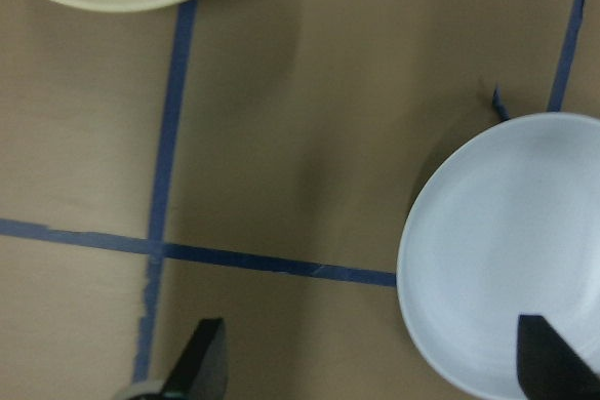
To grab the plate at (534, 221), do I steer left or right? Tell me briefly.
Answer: The plate at (534, 221)? right.
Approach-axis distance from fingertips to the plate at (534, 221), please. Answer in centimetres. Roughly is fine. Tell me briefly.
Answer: 21 cm more.
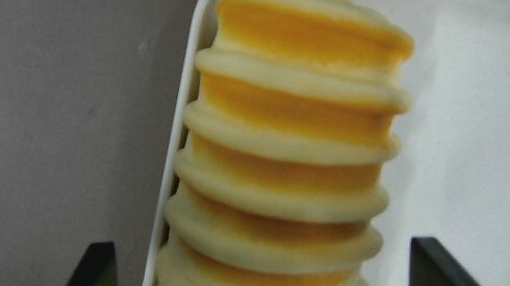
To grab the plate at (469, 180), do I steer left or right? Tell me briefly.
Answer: The plate at (469, 180)? right.
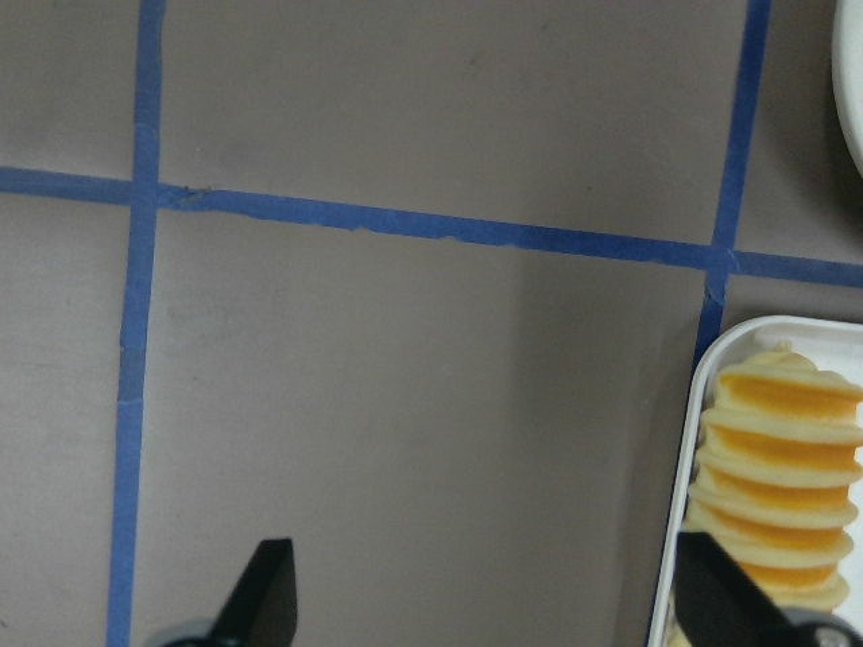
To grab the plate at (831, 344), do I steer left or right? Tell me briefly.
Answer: The plate at (831, 344)? right.
